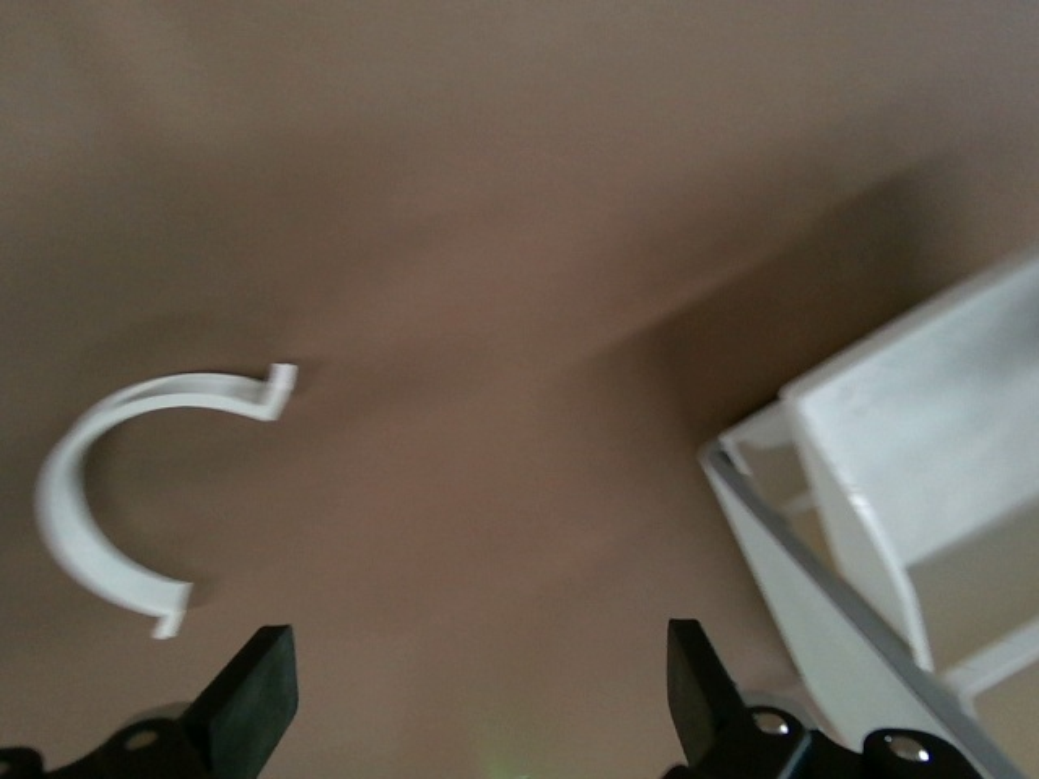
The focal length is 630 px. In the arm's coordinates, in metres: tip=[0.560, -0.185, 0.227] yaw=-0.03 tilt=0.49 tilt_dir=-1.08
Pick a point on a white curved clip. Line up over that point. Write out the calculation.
White curved clip: pixel (65, 497)
Going straight down, the gripper lands at: (401, 313)
Error right in the picture: about -0.202 m
Error up in the picture: about -0.086 m
Picture right, in the arm's axes = (cos(yaw), sin(yaw)) = (cos(-0.03), sin(-0.03)) = (1.000, -0.030)
Picture up, in the arm's axes = (-sin(yaw), cos(yaw)) = (0.030, 1.000)
Move = error right * picture right + error up * picture up = -0.202 * (1.000, -0.030) + (-0.086) * (0.030, 1.000) = (-0.205, -0.080) m
Target = tip + move = (0.560, -0.185) + (-0.205, -0.080) = (0.355, -0.265) m
Length of the move = sqrt((-0.205)^2 + (-0.080)^2) = 0.220 m
Lined up already (within 0.02 m)? 0.220 >= 0.02, so no
